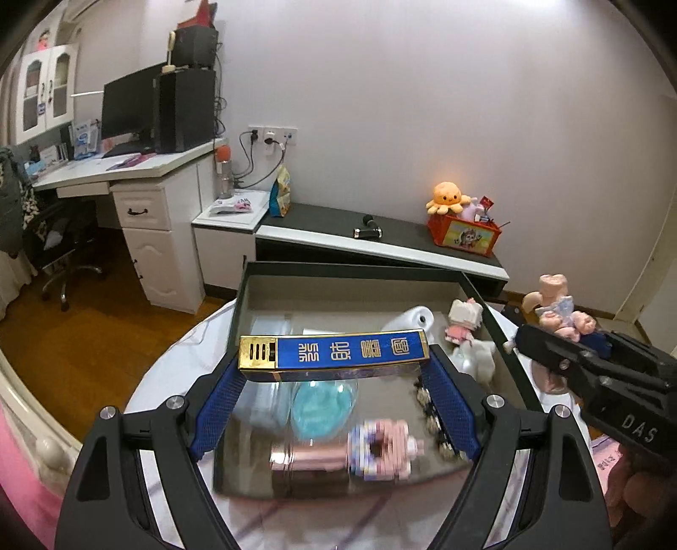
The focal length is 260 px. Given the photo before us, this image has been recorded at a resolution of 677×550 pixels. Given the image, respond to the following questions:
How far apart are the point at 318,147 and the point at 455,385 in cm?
124.0

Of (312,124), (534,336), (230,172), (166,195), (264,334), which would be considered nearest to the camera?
(534,336)

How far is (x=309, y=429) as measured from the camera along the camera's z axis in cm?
19.5

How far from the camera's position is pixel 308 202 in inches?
51.15

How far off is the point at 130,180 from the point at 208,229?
1.340 feet

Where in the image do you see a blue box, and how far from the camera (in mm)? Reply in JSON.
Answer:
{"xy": [334, 353], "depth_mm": 98}

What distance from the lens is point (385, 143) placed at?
3.563 feet

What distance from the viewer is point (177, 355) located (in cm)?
23.3

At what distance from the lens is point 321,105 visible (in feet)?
3.271

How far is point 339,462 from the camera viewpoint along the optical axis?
142 mm

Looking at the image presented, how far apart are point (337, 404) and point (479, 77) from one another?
1.391 m

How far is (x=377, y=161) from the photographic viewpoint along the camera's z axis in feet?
3.757

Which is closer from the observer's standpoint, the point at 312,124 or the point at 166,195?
the point at 166,195

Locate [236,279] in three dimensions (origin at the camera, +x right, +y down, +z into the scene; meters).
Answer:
(-0.452, 0.002, 1.171)

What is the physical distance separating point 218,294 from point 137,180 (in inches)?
27.70

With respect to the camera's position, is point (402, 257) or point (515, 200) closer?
point (402, 257)

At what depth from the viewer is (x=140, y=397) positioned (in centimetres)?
18.5

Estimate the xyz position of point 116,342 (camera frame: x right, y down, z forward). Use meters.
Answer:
(-1.038, 0.306, 0.909)
